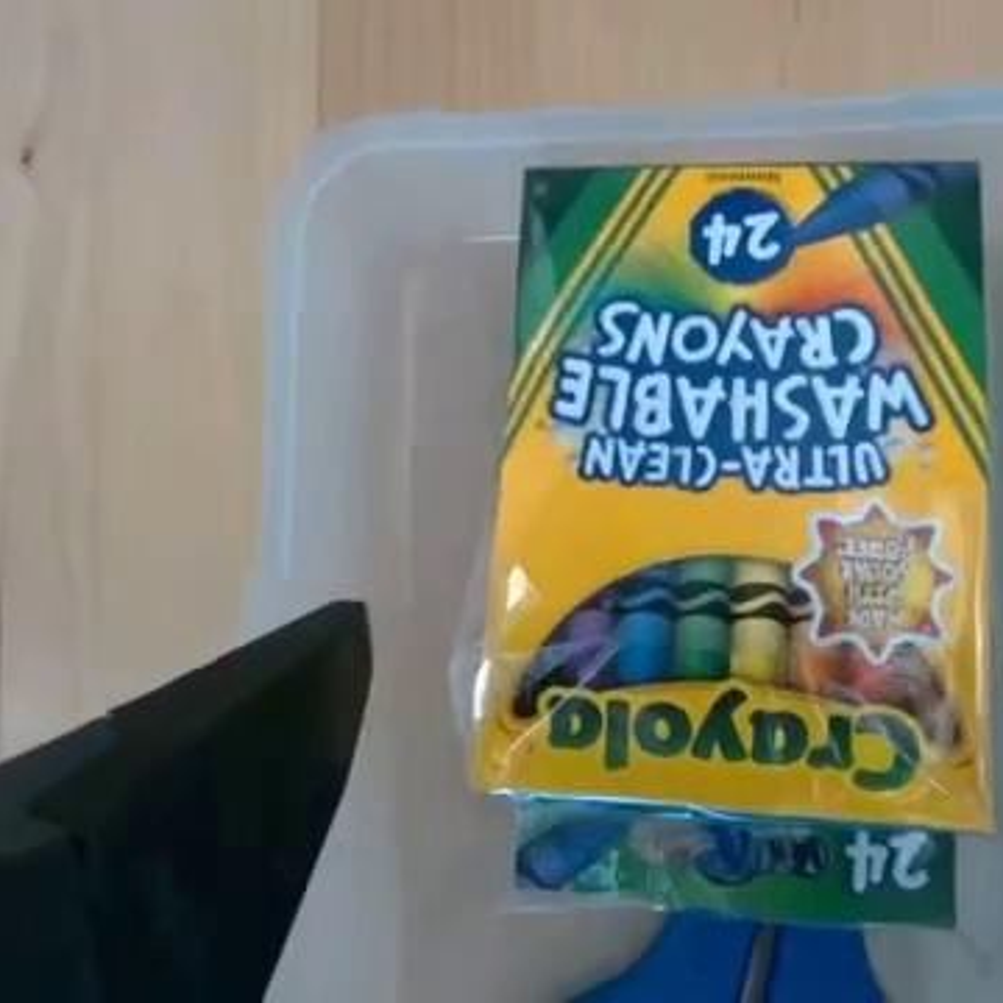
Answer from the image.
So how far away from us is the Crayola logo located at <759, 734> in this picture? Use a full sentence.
The Crayola logo located at <759, 734> has a depth from the camera of 0.118 m.
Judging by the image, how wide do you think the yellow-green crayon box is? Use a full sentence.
The real-world width of the yellow-green crayon box is close to 0.067 m.
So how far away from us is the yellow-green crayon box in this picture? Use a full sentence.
The camera is separated from the yellow-green crayon box by 0.120 m.
